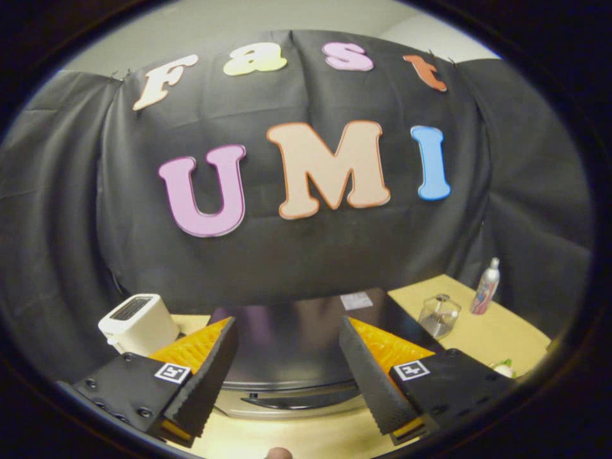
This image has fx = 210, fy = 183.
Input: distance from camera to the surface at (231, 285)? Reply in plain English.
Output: That's 25.1in.
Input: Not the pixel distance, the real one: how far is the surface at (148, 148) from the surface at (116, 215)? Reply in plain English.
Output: Approximately 12.5in.
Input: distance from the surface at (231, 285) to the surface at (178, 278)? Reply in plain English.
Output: I get 7.9in.
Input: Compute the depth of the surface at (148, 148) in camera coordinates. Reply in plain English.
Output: 20.5in or so.
